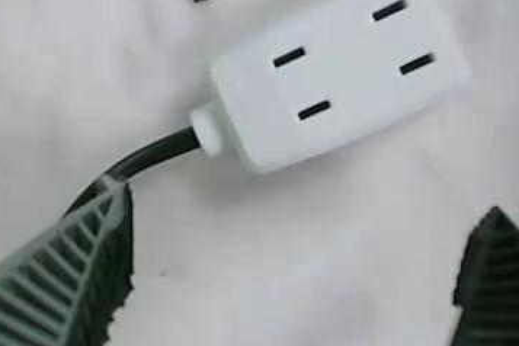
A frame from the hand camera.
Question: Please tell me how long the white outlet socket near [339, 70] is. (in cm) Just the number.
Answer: 5.5

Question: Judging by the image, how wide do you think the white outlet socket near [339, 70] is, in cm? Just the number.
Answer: 2.9

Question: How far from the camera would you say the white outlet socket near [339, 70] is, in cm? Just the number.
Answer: 13.1

